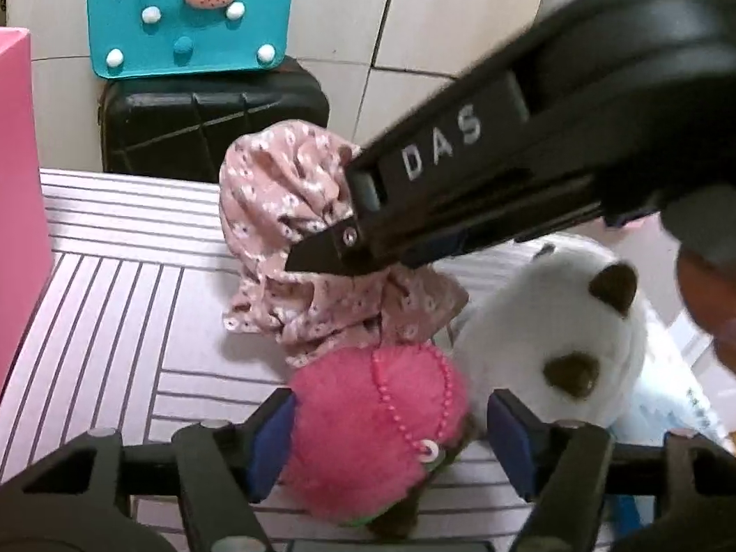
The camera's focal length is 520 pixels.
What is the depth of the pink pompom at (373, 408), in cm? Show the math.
Real size ≈ 4.6 cm
Edge pixels: (371, 348), (377, 515)
Size in pixels = √((377 − 371)² + (515 − 348)²) = 167 px
Depth = focal length × real size / size in pixels = 520 × 4.6 / 167 = 14.3 cm
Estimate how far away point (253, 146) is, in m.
0.161
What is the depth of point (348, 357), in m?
0.144
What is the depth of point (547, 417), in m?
0.166
